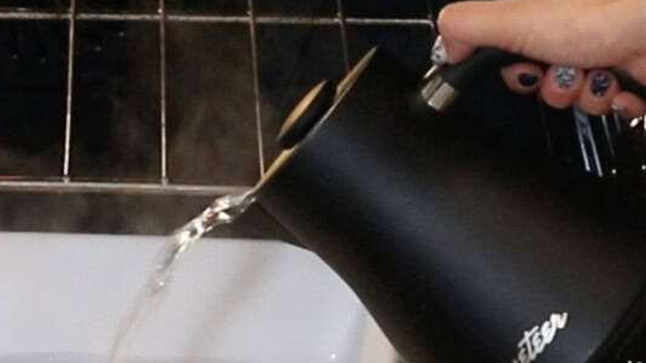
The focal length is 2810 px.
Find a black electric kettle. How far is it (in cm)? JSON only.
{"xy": [469, 244], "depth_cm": 111.5}
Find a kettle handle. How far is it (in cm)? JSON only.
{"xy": [497, 57], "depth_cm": 113.9}
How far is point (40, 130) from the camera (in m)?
1.466
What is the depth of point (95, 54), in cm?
145.9
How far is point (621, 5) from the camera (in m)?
1.122
